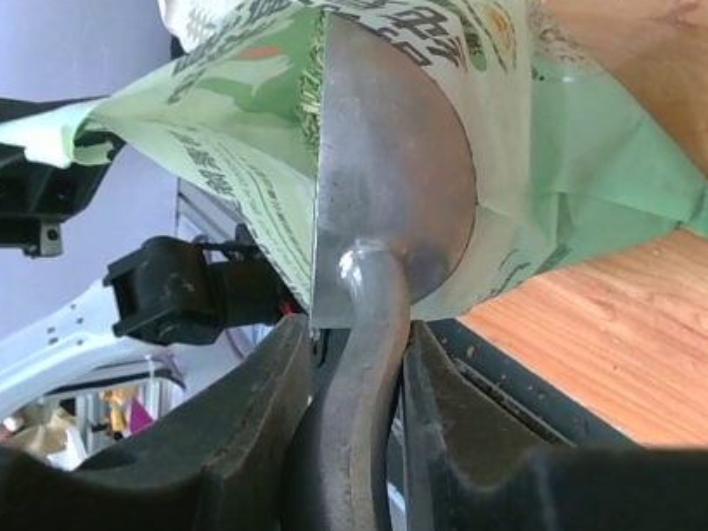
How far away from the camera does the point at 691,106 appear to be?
0.960ft

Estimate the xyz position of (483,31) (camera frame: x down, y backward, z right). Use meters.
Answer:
(-0.067, -0.188, 0.037)

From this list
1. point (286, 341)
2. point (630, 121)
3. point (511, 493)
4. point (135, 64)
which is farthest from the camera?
point (135, 64)

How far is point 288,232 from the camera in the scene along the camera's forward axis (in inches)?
7.50

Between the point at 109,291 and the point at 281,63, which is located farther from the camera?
the point at 109,291

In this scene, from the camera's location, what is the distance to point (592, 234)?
260 millimetres

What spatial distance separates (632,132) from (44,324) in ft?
1.66

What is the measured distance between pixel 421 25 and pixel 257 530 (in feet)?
0.42

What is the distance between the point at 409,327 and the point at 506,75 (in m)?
0.09

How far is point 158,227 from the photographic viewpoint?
2.969 ft

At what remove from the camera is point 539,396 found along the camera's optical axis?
0.40 metres

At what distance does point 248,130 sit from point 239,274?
0.43 m

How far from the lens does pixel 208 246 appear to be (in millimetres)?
642

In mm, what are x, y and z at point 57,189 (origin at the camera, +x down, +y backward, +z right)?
(-37, -331, -143)

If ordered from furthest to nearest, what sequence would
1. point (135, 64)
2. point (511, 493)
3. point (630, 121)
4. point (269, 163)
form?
point (135, 64) > point (630, 121) > point (269, 163) > point (511, 493)

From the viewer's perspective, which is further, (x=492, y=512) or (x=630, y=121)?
(x=630, y=121)

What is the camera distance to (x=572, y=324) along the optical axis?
362 millimetres

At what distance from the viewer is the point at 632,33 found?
315 millimetres

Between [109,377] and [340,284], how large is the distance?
2.811 ft

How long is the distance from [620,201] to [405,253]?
13.8 centimetres

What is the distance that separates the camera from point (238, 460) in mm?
77

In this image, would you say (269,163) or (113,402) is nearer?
(269,163)

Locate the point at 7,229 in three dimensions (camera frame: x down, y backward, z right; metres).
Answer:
(-0.018, -0.331, -0.167)
